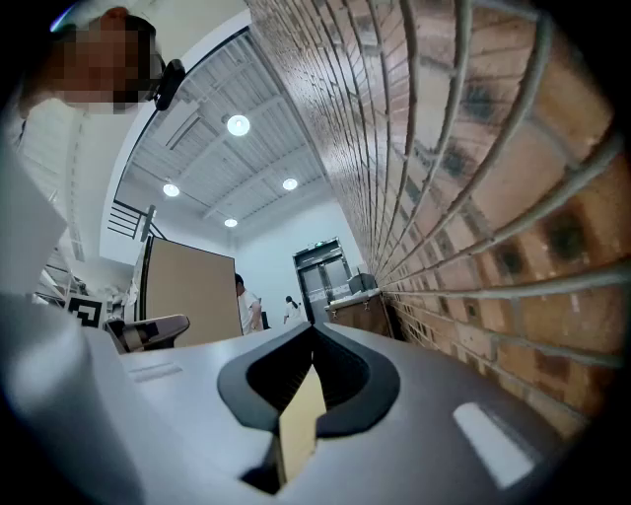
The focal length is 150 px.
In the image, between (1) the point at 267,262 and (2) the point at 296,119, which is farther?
(1) the point at 267,262

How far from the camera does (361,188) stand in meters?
0.700

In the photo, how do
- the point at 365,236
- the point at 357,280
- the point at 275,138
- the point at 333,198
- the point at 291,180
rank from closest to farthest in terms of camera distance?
the point at 365,236
the point at 357,280
the point at 275,138
the point at 291,180
the point at 333,198

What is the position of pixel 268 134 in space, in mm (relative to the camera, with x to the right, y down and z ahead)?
(-1378, -3433, 3691)

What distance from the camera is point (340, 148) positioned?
698 mm

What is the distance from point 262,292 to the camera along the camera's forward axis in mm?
5593

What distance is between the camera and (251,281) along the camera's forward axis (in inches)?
230.05

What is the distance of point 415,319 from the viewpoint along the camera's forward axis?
1.726 ft

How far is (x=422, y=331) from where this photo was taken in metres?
0.464

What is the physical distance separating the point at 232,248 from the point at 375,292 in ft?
22.632

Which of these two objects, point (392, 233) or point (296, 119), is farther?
point (296, 119)

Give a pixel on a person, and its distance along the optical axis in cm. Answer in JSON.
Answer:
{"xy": [247, 307], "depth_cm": 147.6}

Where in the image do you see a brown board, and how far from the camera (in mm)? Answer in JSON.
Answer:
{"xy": [192, 296], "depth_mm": 1014}

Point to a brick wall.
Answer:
[492,197]

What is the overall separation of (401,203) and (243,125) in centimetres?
392.0

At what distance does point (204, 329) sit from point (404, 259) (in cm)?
147.8

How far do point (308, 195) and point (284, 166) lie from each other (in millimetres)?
1527

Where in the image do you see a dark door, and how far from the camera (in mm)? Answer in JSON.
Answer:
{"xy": [321, 281], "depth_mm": 5033}

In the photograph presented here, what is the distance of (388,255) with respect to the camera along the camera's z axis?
2.287 feet

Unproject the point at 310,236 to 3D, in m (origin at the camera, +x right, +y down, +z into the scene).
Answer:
(-0.179, -0.496, 5.498)

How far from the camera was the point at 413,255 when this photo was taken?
0.374m
